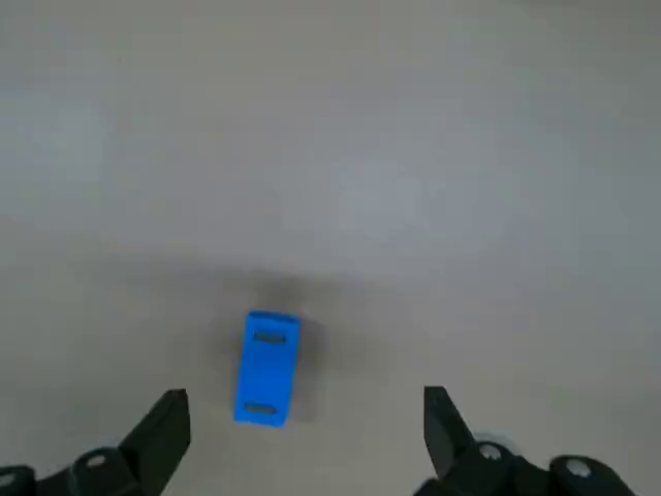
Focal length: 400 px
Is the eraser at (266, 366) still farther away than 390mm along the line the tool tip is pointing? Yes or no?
no

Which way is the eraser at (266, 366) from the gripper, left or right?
left

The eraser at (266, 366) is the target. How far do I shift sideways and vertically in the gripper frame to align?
56mm to the left, 88mm down

